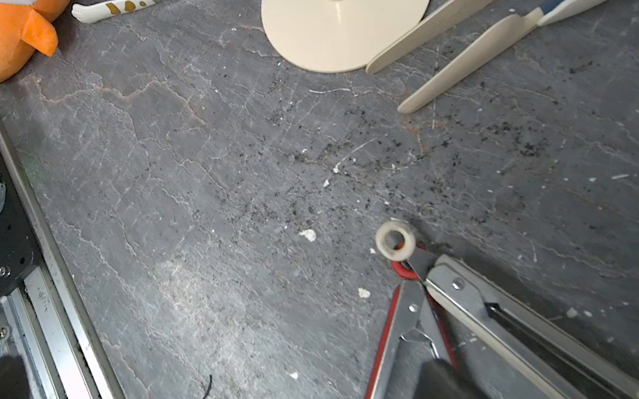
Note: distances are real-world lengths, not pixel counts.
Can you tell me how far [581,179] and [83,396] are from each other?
0.391m

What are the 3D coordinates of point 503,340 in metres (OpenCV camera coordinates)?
(0.093, 0.068, 0.255)

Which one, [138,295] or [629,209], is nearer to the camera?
[629,209]

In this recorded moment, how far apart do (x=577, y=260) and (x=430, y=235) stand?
7.7 cm

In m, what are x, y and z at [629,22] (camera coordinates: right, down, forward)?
(0.193, -0.109, 0.299)

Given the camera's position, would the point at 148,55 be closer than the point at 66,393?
No

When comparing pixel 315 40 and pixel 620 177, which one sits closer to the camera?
pixel 620 177

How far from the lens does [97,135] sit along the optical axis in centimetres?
36.2

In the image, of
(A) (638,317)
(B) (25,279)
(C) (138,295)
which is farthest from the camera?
(B) (25,279)

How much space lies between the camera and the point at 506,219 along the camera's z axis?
29.3 cm

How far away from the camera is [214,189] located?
0.330 metres

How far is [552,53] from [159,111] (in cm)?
30.8

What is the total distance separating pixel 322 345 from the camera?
298 millimetres

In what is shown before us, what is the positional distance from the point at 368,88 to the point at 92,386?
0.323m

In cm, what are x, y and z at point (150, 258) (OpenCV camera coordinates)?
(-14.7, 4.8, 33.1)

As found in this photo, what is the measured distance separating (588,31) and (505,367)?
0.684 ft

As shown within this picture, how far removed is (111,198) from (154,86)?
0.109m

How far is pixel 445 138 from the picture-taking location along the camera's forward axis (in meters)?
0.306

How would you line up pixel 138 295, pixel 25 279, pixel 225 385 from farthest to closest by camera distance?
pixel 25 279
pixel 138 295
pixel 225 385

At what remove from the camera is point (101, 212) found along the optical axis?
34.7cm

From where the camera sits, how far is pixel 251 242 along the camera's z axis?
31.8 centimetres

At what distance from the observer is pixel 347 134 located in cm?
31.9

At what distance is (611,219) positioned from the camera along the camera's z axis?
284 mm
